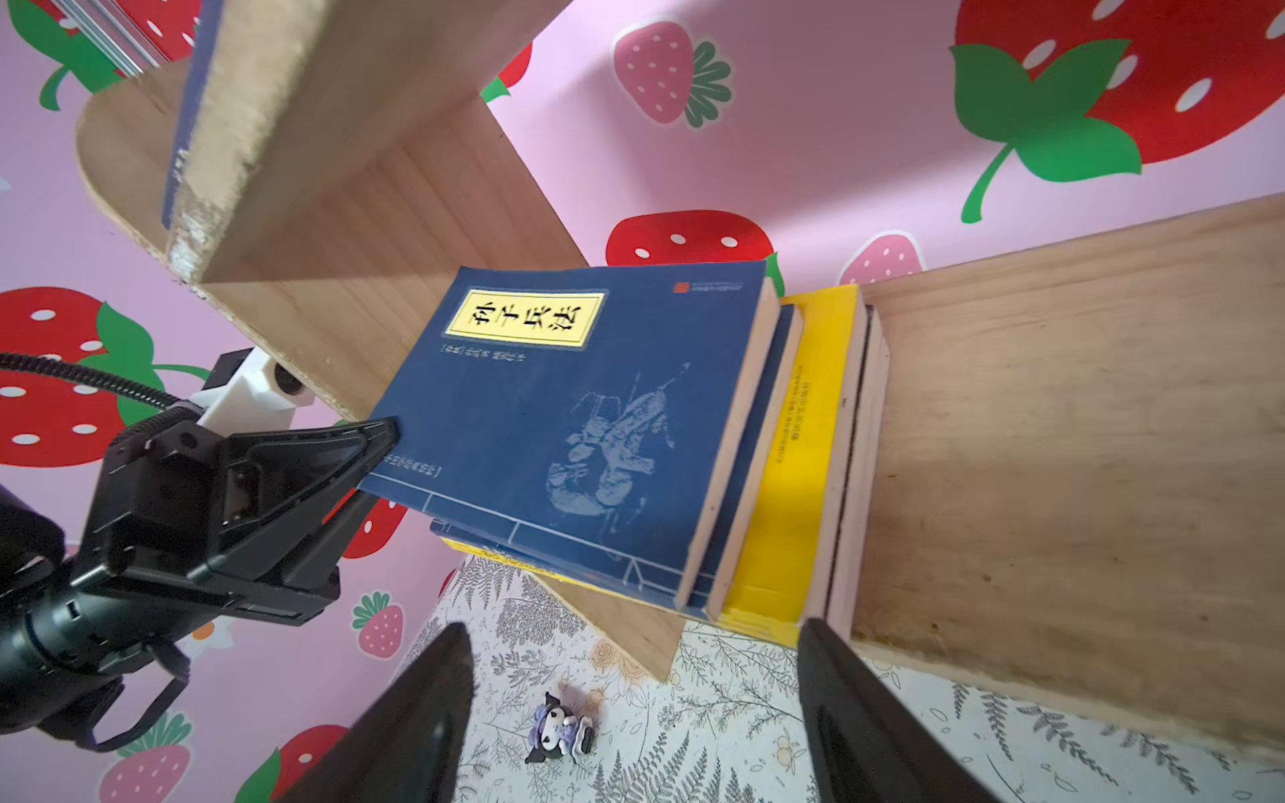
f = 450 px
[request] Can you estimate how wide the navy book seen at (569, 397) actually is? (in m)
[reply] Roughly 0.134 m.
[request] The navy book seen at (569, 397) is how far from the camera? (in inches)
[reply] Approximately 7.6 in.
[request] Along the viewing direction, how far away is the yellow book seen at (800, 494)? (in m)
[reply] The depth is 0.151 m.
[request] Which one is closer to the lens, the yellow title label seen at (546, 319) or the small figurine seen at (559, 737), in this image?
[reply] The yellow title label is closer to the camera.
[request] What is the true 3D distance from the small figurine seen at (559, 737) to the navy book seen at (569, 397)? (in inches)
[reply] roughly 13.5 in
